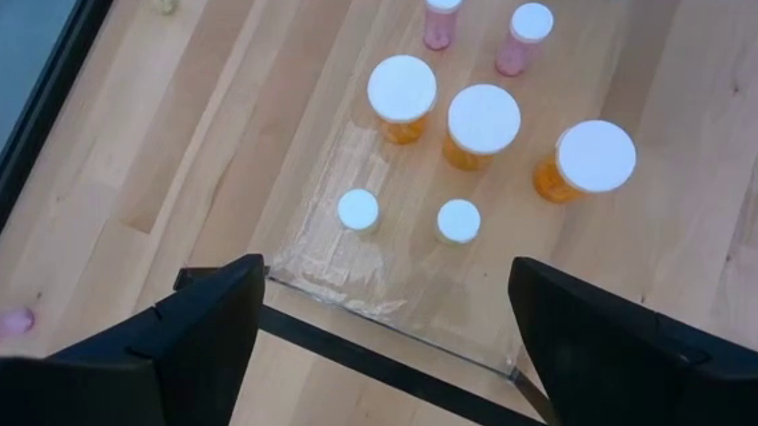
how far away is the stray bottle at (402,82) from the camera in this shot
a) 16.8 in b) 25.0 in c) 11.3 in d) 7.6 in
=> c)
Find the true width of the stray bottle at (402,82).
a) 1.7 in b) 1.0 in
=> a)
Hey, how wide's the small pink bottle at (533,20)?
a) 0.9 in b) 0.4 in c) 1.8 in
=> a)
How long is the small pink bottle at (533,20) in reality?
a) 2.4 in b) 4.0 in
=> a)
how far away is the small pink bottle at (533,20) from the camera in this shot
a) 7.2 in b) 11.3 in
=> b)
